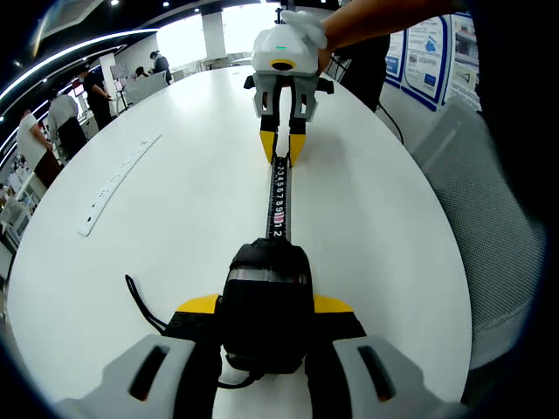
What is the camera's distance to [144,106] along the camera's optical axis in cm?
64.9

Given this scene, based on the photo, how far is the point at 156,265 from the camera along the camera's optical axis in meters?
0.161

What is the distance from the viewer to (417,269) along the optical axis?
0.150m

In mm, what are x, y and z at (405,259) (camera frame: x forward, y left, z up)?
(159, -148, -53)

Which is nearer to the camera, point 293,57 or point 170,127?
point 293,57

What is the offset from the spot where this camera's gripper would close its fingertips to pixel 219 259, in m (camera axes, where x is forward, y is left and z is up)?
(0.053, 0.053, 0.013)

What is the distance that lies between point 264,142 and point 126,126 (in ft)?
2.117

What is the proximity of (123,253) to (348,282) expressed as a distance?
0.830 ft

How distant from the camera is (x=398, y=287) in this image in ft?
0.463

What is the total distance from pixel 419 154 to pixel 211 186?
1.355 feet

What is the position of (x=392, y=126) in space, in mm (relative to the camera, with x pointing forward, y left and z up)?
(1789, -1547, 1099)

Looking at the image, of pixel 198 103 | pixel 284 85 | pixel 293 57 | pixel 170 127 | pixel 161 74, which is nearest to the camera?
pixel 293 57

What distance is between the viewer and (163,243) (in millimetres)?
179

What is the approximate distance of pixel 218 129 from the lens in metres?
0.344

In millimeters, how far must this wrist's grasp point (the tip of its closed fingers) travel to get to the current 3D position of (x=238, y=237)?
84

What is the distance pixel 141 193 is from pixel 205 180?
11.1 cm

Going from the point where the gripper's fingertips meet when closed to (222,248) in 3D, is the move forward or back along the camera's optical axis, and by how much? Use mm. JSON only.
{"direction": "forward", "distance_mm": 61}

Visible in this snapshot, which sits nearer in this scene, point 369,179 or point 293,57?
point 293,57

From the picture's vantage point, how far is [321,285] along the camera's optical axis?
15.1 centimetres

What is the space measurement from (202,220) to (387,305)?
21.4 cm

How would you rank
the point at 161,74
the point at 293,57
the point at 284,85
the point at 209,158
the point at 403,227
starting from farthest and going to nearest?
the point at 161,74
the point at 209,158
the point at 284,85
the point at 403,227
the point at 293,57

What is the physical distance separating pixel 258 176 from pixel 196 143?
165 mm

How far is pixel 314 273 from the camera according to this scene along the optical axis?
0.158 metres

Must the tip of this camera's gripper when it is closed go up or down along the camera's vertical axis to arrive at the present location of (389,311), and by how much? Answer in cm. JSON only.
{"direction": "down", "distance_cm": 3.4}

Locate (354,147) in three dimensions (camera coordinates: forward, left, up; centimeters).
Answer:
(29.4, -14.9, 11.5)

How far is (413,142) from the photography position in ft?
4.876

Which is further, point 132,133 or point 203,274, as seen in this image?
point 132,133
